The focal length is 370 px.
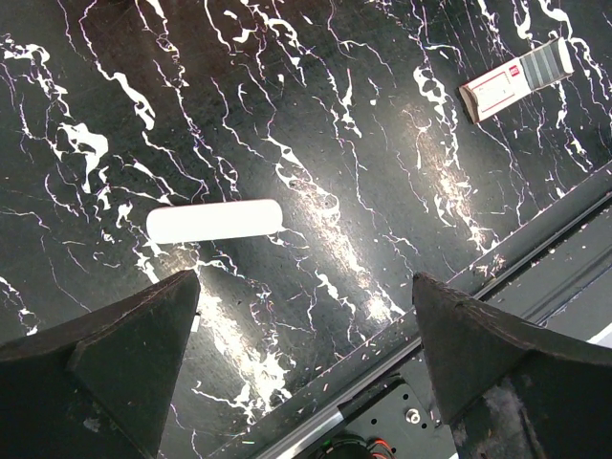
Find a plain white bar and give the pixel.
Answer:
[215,220]

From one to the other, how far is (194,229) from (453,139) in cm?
26.9

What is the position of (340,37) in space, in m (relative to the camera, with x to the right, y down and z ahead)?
(0.031, -0.182, 0.346)

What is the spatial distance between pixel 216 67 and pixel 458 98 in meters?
0.239

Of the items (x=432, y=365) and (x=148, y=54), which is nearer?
(x=432, y=365)

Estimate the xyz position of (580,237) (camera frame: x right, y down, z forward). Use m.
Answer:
(0.311, 0.005, 0.419)

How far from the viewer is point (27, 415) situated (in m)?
0.060

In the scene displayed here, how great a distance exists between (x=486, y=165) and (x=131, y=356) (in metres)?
0.388

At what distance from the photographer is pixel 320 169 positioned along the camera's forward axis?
350mm

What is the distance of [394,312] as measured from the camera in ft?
1.233

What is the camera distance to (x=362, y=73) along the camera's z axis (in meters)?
0.353

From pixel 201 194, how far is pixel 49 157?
0.123 meters

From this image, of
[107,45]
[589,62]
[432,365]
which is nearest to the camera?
[432,365]

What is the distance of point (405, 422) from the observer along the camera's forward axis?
1.248ft

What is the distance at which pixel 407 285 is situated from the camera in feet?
1.238

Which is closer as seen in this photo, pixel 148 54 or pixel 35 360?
pixel 35 360

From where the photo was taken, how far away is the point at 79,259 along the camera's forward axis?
310 mm

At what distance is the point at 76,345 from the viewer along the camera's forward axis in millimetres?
74
